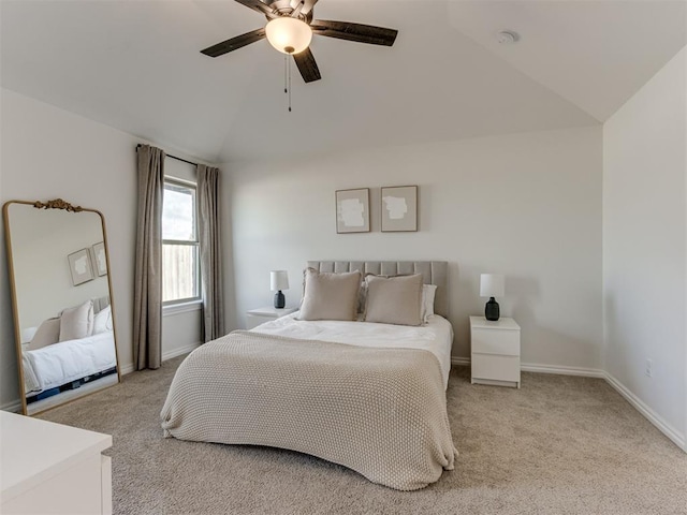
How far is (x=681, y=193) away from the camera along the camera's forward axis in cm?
225

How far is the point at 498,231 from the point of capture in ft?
12.2

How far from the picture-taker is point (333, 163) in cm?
438

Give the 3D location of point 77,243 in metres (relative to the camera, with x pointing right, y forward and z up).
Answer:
(-2.47, 3.17, 0.13)

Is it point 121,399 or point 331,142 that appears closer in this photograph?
point 121,399

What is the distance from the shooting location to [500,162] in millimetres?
3721

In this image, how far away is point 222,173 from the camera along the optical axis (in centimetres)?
494

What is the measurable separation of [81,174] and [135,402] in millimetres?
2196

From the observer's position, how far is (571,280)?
3.50m

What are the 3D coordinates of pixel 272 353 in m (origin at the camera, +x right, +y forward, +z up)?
(-0.48, 2.29, -0.65)

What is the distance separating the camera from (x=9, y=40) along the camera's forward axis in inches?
96.9

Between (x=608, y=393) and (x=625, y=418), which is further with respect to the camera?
(x=608, y=393)

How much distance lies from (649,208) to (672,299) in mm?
721

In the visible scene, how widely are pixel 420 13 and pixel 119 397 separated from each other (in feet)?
13.7

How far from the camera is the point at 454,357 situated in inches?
152

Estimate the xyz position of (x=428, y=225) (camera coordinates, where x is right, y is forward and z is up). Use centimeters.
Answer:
(100, 398, 37)

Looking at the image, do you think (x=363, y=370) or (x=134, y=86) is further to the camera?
(x=134, y=86)

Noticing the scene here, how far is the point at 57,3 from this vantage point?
238 cm

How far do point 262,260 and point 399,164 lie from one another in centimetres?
224

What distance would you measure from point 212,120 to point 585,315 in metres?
4.64

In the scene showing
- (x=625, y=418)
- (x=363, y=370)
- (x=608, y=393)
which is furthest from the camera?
(x=608, y=393)

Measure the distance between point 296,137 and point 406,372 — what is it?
3.32 metres

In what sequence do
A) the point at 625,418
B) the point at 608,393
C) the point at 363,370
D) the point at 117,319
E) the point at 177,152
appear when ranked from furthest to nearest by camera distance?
the point at 177,152 → the point at 117,319 → the point at 608,393 → the point at 625,418 → the point at 363,370
